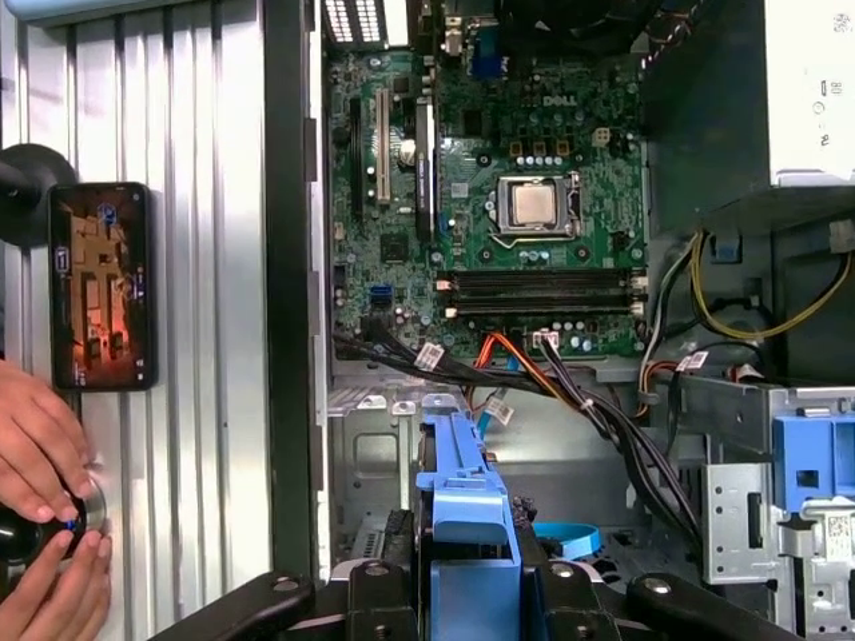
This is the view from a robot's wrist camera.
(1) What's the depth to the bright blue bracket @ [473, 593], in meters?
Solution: 0.117 meters from the camera.
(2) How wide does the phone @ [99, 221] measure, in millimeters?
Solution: That'd be about 81 millimeters.
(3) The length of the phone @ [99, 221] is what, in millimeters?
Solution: My estimate is 164 millimeters.
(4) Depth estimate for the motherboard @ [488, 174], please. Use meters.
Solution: Maybe 0.413 meters.
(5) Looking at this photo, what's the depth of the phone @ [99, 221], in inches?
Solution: It's 16.3 inches away.
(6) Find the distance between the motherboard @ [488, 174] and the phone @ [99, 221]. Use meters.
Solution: Roughly 0.309 meters.
